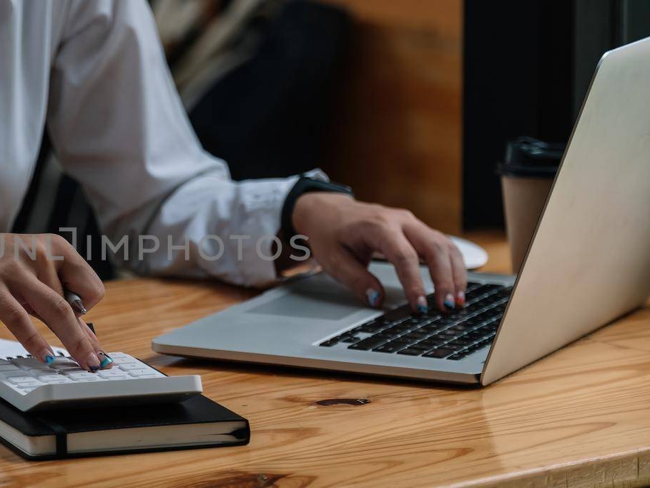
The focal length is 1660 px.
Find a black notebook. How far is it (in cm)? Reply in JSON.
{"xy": [92, 425], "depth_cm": 92.4}
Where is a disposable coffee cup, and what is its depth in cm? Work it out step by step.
Location: (526, 189)
Edge pixels: (513, 271), (535, 139)
Span in pixels = √((535 − 513)² + (271 − 139)²) = 134 px
Real span ≈ 11.0 cm
Distance from the camera = focal length × real span ÷ span in pixels = 1660 × 11.0 ÷ 134 = 136.3 cm
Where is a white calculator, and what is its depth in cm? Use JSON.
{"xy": [81, 383], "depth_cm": 93.1}
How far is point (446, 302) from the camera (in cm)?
120.8
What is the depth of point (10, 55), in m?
1.447
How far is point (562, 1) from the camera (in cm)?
186.2
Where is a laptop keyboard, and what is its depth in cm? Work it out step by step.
Location: (434, 326)
Edge pixels: (320, 345), (502, 313)
Span in pixels = √((502 − 320)² + (345 − 313)²) = 185 px
Real span ≈ 12.8 cm
Distance from the camera = focal length × real span ÷ span in pixels = 1660 × 12.8 ÷ 185 = 114.9 cm
